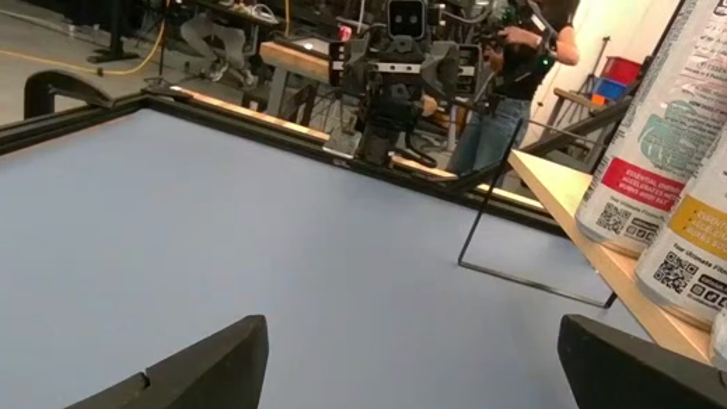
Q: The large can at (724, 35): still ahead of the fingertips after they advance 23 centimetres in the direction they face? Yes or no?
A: no
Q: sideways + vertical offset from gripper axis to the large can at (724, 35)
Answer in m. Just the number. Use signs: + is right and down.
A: 0.163, -0.083
